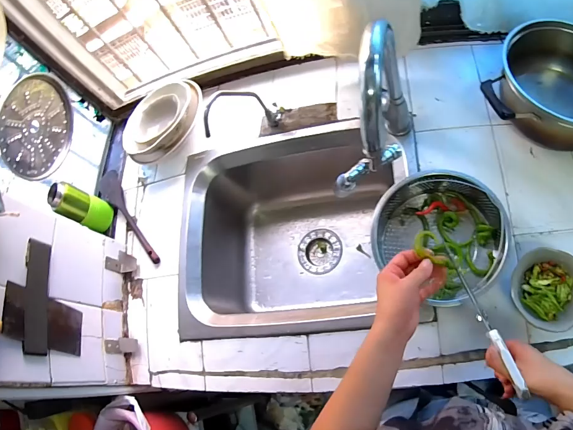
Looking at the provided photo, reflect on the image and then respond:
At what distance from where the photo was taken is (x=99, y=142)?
1464 millimetres

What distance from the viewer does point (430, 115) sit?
0.70 metres

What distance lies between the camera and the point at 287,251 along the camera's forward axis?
94.9 cm

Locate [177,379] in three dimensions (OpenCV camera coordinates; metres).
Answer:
(-0.244, 0.316, 0.712)

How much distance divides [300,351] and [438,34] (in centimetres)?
71.3

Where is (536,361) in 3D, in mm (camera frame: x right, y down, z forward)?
(288, 173, 354)

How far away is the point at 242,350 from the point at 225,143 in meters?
0.44

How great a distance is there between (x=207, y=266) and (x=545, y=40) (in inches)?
34.22

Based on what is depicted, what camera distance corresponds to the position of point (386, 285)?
0.45 m

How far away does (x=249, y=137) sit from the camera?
83.1 cm

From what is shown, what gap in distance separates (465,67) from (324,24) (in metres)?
0.31

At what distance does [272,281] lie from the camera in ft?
3.10

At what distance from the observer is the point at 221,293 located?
0.83 m

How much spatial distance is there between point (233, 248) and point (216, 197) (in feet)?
0.45

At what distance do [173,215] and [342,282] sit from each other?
0.42m

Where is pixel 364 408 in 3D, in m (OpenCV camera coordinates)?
(0.078, 0.217, 0.385)

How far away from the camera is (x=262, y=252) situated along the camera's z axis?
0.98 metres

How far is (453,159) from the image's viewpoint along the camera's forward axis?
2.124ft
